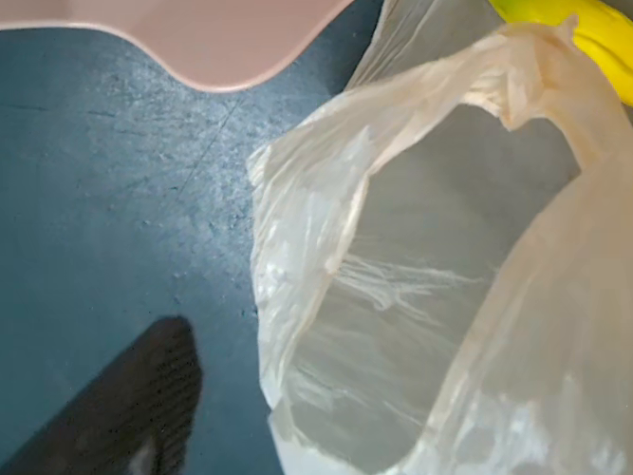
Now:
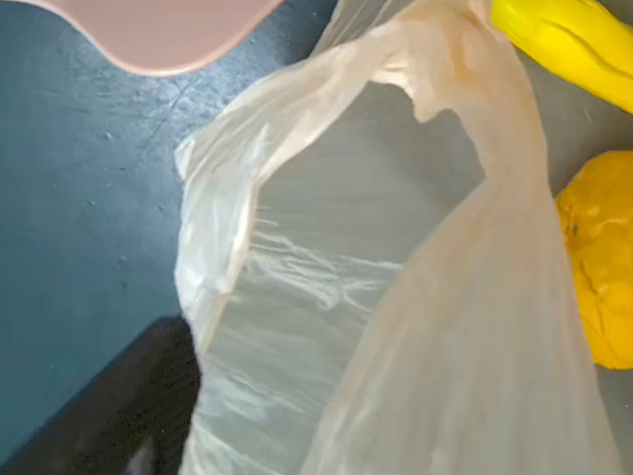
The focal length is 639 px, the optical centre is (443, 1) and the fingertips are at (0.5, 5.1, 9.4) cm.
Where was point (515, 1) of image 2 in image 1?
[544, 15]
